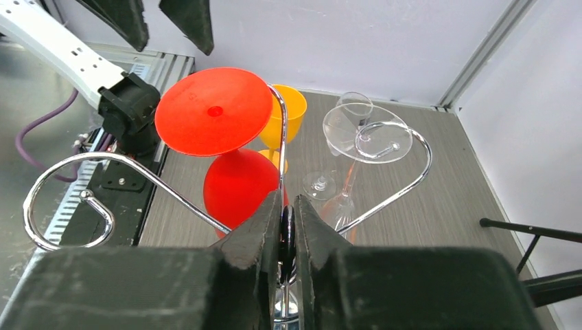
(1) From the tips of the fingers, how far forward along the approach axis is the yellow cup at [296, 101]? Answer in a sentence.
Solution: Ignoring sideways offset, the yellow cup at [296, 101] is ahead of the fingertips along the approach axis by 322 mm.
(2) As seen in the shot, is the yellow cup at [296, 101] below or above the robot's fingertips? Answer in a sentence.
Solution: The yellow cup at [296, 101] appears above the robot's fingertips in the shot.
